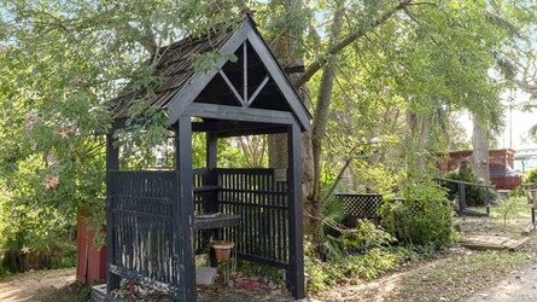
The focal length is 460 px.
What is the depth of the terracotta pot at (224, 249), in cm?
615.6
